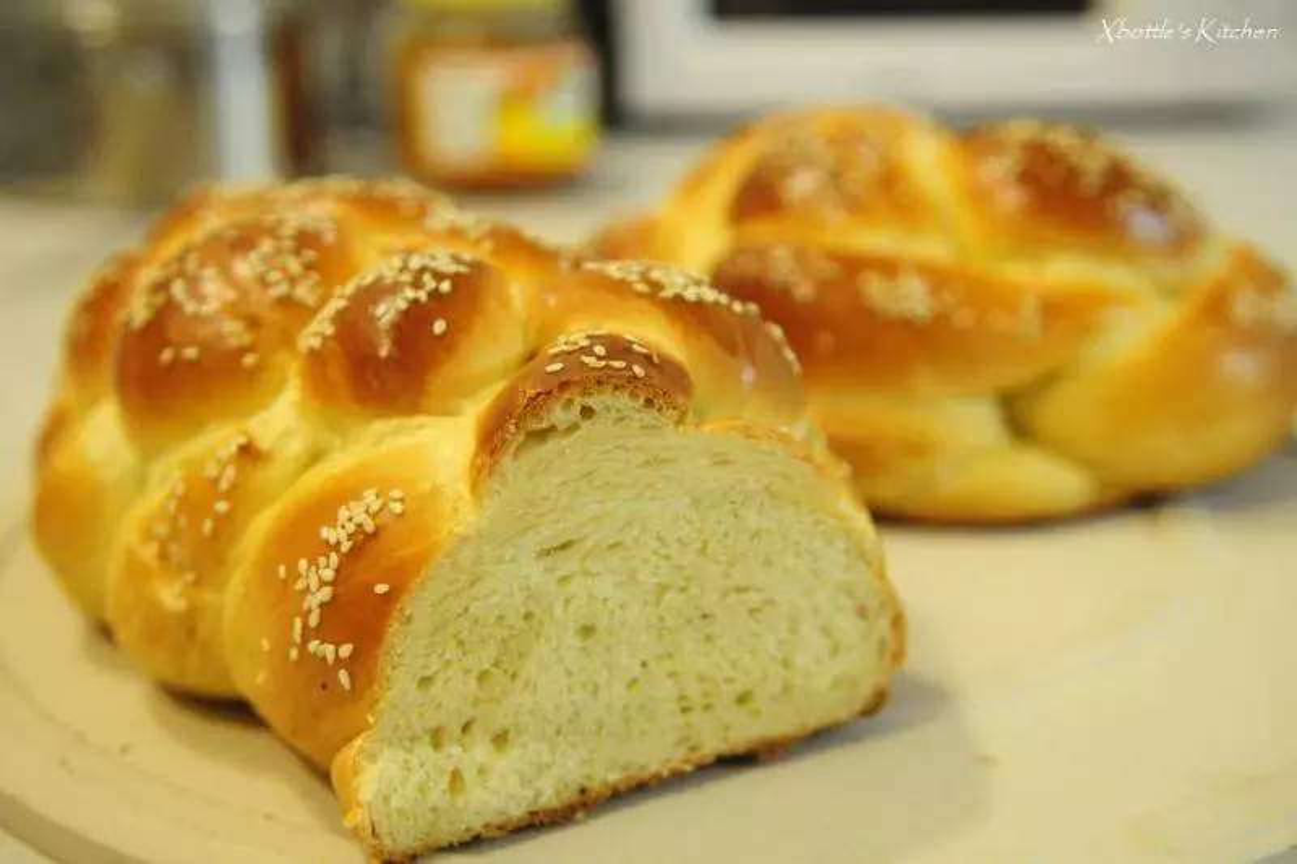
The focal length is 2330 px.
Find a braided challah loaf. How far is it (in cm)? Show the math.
Position in the image: (456, 504)
Edge pixels: (67, 375), (897, 654)
Size in pixels = sqrt((897 - 67)**2 + (654 - 375)**2) = 876 px
Real size ~ 17.0 cm
Depth = focal length * real size / size in pixels = 2330 * 17.0 / 876 = 45.2 cm
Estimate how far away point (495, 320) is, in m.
0.45
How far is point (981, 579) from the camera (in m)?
0.53
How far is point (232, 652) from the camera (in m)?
0.45
